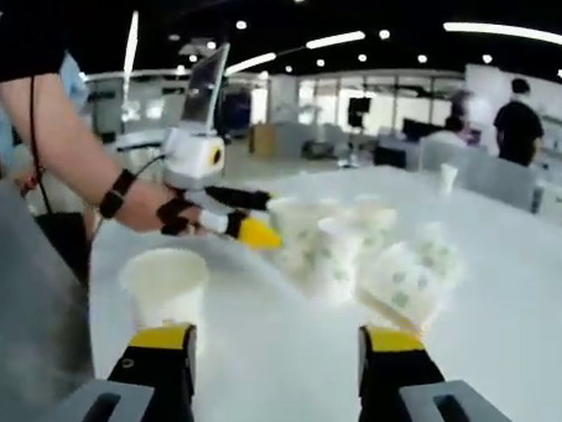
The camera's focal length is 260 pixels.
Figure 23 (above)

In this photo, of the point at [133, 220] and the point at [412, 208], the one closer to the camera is the point at [133, 220].
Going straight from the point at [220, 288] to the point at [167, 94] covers 230.6 inches.
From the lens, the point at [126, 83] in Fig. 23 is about 178.0 inches away.
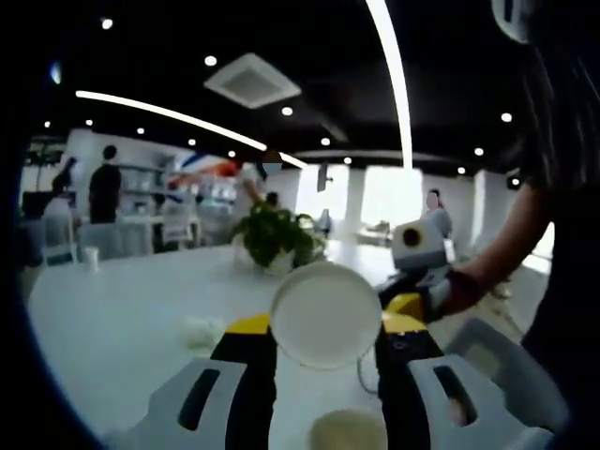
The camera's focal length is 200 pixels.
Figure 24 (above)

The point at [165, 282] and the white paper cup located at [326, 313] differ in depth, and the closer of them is the white paper cup located at [326, 313].
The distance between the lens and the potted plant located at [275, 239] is 29.4 inches.
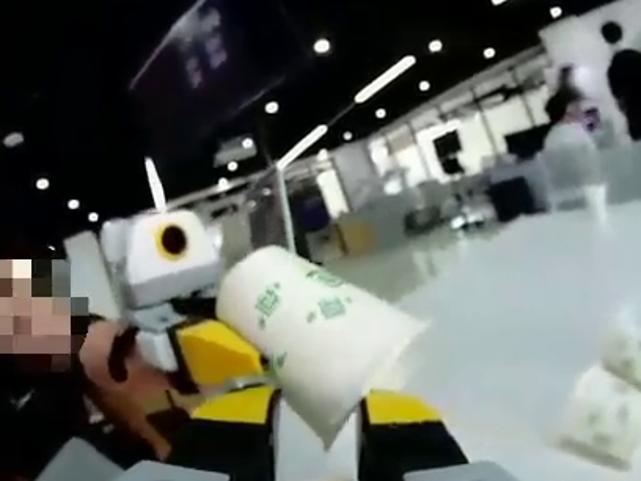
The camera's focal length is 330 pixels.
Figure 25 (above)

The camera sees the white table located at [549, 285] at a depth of 20.5 inches.
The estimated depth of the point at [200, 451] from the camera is 2.7 inches.
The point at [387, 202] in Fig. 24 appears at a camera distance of 204.5 inches.
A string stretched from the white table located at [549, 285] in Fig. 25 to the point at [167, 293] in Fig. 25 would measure 24.5 inches.
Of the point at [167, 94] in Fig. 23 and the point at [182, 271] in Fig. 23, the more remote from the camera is the point at [167, 94] in Fig. 23.
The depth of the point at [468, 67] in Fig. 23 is 133.4 inches.
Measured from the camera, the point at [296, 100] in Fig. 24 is 113.3 inches away.
